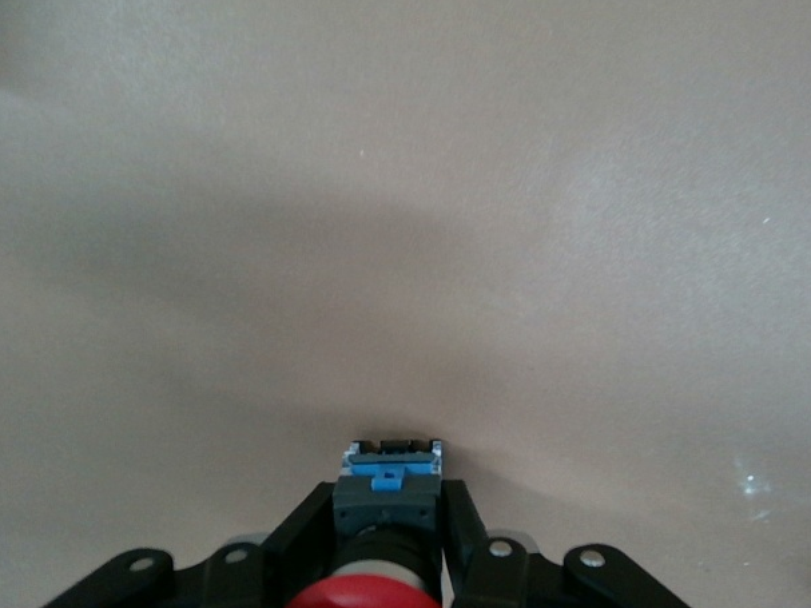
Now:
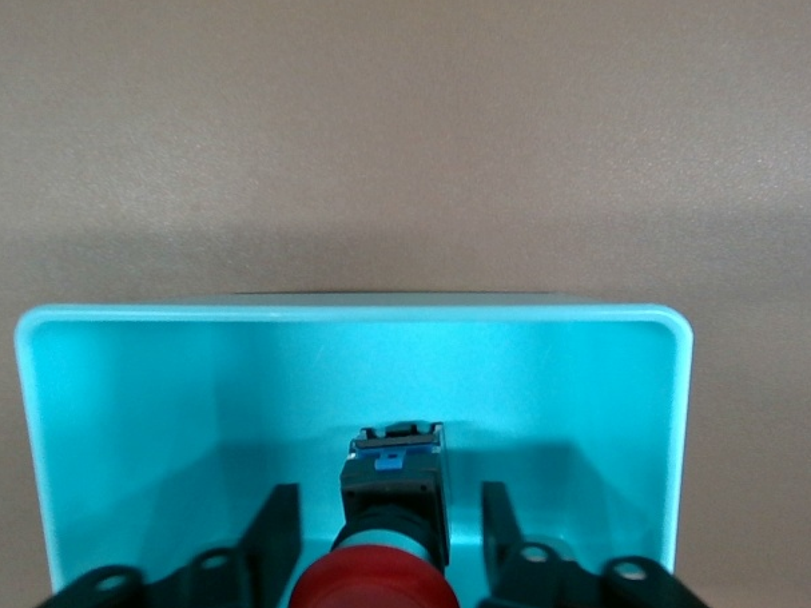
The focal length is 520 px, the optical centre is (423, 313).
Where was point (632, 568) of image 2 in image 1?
on the gripper
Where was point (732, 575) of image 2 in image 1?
[30, 77]
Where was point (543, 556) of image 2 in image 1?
on the gripper
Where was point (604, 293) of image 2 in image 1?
out of view
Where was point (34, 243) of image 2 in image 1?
out of view
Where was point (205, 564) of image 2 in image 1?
on the gripper
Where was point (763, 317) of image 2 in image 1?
out of view
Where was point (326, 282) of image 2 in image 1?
out of view
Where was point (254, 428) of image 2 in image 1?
out of view
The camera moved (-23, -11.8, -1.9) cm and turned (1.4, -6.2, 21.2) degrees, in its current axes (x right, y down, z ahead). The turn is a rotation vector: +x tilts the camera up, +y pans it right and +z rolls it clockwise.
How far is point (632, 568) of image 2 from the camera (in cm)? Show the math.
Same point in image 1: it moves with the camera, so can't triangulate
Depth ≈ 10.5 cm
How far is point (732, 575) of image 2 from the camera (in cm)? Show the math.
Same point in image 1: (30, 77)
Lens distortion: small
Corrected for the turn = (30, 77) rotated by (-1.4, 6.2, -21.2) degrees = (64, 244)
Shift in x = 64 − 732 = -668 px
Pixels from centre = 64 − 423 = -359 px
Depth = (focal length × move right − pixels from centre × move ahead) / shift = (520 × (-23) − (-359) × (-1.9)) / (-668) = (-11960 − 682.1) / (-668) = -12642.1 / (-668) = 18.9 cm
